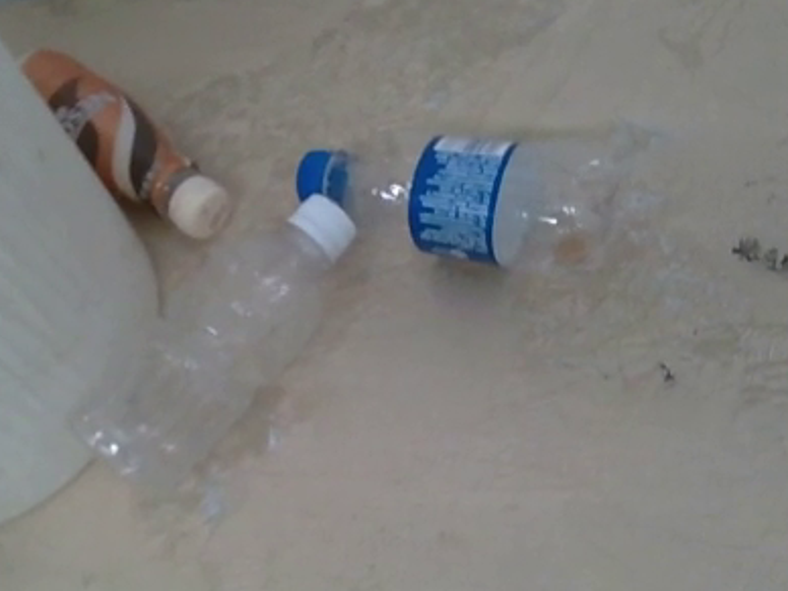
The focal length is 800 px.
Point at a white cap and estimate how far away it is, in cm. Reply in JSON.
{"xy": [319, 216], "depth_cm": 38.6}
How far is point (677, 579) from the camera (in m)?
0.31
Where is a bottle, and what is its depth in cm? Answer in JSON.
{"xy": [246, 315], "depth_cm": 36.9}
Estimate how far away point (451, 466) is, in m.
0.36
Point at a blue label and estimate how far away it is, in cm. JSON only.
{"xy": [460, 173], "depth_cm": 35.5}
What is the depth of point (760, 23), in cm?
41.5
